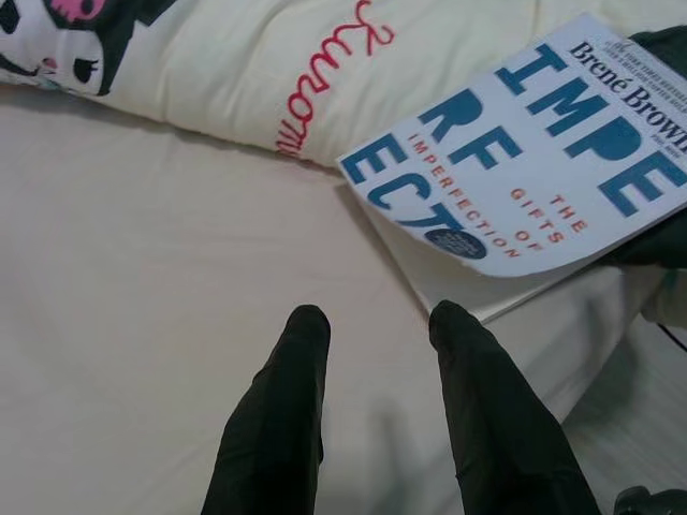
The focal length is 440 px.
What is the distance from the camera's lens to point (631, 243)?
280 mm

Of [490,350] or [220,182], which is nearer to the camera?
[490,350]

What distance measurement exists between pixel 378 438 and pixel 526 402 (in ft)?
0.57

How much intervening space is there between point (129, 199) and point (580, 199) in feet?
1.03

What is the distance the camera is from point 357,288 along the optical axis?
282 millimetres

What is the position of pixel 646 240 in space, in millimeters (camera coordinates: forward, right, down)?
(275, 191, -11)

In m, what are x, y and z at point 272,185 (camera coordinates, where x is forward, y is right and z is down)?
(0.339, -0.058, -0.057)

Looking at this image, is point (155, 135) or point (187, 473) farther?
point (155, 135)

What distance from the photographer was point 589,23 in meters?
0.30

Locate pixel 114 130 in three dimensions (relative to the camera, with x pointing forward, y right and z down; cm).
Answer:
(37.9, -20.5, -11.3)

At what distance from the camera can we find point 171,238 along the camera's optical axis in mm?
307

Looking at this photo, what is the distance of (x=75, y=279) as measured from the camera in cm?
28.5

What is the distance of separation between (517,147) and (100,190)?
1.007 feet

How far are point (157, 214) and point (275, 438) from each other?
0.963 feet

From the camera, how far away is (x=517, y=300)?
259 mm

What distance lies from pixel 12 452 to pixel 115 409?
0.164 ft

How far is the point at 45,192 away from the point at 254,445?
35.7 centimetres

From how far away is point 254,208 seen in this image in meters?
0.32

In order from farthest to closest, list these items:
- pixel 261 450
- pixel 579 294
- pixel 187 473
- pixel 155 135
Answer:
pixel 155 135 → pixel 579 294 → pixel 187 473 → pixel 261 450

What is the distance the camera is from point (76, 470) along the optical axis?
0.22 metres

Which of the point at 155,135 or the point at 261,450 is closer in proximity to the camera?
the point at 261,450

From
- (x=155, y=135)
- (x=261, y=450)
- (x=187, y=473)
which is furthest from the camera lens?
(x=155, y=135)

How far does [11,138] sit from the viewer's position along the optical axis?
1.220ft
